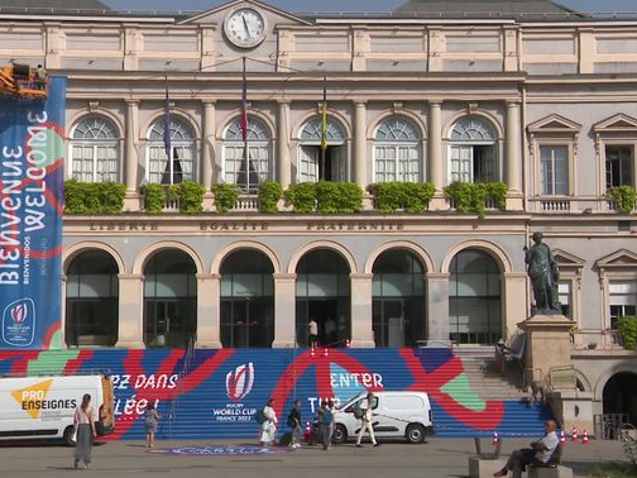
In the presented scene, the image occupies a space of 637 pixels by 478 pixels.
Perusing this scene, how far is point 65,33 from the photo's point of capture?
4875 cm

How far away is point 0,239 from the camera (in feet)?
151

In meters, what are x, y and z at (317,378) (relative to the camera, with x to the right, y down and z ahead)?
(-0.02, 5.07, 42.27)

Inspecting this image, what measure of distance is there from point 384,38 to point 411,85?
94.0 inches

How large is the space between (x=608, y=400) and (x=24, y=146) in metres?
26.6

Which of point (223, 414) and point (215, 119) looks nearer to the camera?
point (223, 414)

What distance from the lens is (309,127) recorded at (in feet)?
162

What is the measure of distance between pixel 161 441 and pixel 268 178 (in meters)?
15.3

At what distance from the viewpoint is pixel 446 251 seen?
47820mm

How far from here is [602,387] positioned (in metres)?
47.3

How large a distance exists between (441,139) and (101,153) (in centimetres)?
1429

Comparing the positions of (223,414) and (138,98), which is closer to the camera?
(223,414)

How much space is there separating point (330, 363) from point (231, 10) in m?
15.9

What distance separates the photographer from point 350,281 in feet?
157

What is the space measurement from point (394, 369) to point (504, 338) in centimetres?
660

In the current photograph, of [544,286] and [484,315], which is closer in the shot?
[544,286]

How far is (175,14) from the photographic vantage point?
1968 inches

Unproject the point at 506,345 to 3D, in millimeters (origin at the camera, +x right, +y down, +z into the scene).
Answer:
(7414, 4219, 45928)

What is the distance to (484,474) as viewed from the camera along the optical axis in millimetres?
24084

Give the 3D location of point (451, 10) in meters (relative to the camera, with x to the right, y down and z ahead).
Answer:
(6.05, -10.35, 52.81)

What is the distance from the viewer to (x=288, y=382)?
41838 mm
